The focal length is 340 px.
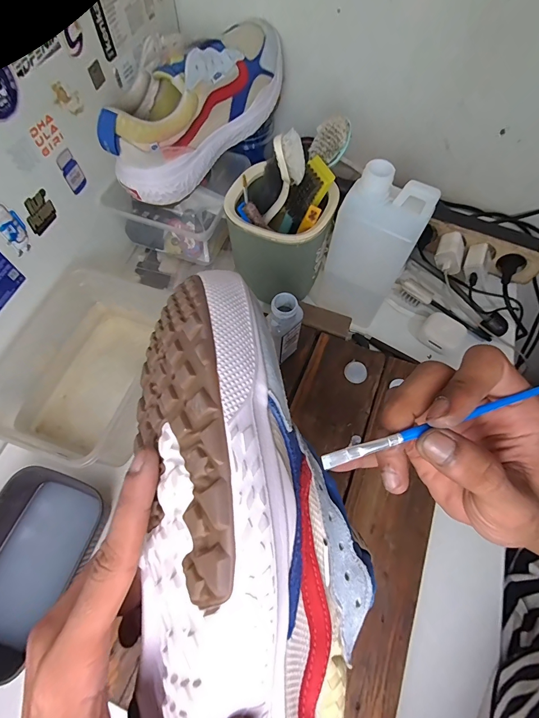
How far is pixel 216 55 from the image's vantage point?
0.399 meters

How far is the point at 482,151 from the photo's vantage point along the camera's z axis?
1.764 ft

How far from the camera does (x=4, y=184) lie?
334 mm

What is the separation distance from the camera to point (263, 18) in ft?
1.545

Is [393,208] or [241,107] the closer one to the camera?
[393,208]

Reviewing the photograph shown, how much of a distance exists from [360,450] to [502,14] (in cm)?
57.5

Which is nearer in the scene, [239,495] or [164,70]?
[239,495]

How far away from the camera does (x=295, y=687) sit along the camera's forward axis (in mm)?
151

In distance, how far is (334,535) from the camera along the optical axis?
18.0 centimetres

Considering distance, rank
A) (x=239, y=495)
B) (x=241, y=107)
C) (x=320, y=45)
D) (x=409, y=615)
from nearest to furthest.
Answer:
(x=239, y=495) < (x=409, y=615) < (x=241, y=107) < (x=320, y=45)

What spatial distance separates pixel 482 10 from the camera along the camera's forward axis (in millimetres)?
415

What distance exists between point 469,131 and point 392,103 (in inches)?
4.87

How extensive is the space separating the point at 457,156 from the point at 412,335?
1.026 feet

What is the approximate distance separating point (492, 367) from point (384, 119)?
0.534m

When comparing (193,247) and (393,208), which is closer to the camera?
(393,208)

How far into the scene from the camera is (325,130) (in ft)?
1.272

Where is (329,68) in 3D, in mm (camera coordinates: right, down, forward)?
(88, -424, 501)

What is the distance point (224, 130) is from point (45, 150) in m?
0.205

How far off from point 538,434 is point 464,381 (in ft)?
0.183

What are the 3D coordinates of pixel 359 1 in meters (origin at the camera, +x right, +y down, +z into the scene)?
(0.113, -0.451, 0.433)

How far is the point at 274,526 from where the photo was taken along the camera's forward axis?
0.398ft

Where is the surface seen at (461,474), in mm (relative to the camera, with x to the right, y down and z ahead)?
(90, 54, 161)

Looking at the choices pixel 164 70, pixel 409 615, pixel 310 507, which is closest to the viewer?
pixel 310 507
